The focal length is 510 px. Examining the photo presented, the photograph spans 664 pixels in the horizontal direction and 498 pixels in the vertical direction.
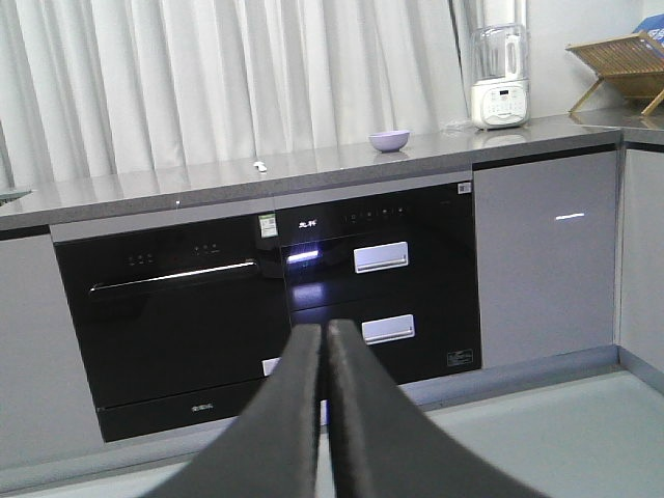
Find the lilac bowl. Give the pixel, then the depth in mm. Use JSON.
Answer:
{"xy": [389, 139], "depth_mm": 1604}

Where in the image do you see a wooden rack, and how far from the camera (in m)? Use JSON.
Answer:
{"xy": [623, 66], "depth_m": 1.909}

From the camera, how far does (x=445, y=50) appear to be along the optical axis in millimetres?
2045

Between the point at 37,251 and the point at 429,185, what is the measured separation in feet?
3.538

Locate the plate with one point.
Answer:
(7,194)

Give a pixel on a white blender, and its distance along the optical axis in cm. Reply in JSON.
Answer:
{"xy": [497, 78], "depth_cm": 187.4}

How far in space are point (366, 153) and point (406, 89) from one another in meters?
0.505

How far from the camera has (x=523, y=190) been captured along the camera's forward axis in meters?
1.532

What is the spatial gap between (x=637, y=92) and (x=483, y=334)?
1.180m

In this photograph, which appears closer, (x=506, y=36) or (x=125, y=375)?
(x=125, y=375)

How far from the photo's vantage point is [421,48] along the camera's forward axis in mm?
2032

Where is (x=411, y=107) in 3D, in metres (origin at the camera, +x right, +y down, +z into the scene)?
(0.363, -0.480, 2.070)

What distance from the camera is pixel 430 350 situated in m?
1.627

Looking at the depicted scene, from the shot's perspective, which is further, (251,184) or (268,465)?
(251,184)

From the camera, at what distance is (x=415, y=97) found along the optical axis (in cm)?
205.4

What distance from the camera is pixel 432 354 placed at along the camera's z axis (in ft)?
5.353

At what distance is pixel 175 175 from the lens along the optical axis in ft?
5.573

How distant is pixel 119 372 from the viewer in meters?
1.464

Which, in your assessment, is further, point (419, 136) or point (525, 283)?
point (419, 136)

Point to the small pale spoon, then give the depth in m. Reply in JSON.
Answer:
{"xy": [258, 166], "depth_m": 1.642}

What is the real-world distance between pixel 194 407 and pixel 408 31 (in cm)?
154.0

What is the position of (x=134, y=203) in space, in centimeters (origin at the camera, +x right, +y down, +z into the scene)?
(-49.7, -6.0, 136.6)
